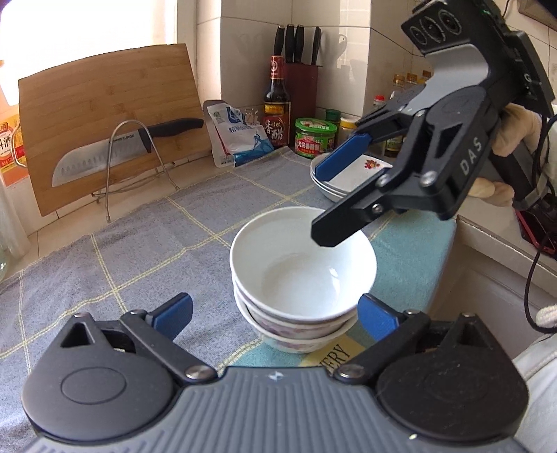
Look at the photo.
What's the depth to the teal cloth located at (x=411, y=251)? 32.2 cm.
Estimate how far from the lens the surface at (x=150, y=111) is. 38.6 cm.
how far is it the teal cloth located at (x=411, y=251) to the surface at (x=386, y=349) 29.7 cm.
Could you estimate how far the surface at (x=379, y=140) is from the camera? 18.3 cm.
State how much farther from the camera the surface at (x=235, y=129) is than the surface at (x=356, y=279). 33.0 cm.
In this picture, how far from the camera is the surface at (x=386, y=349)? 6.9 cm.
Camera-wise, the surface at (x=406, y=367) or the surface at (x=296, y=167), which is closer? The surface at (x=406, y=367).
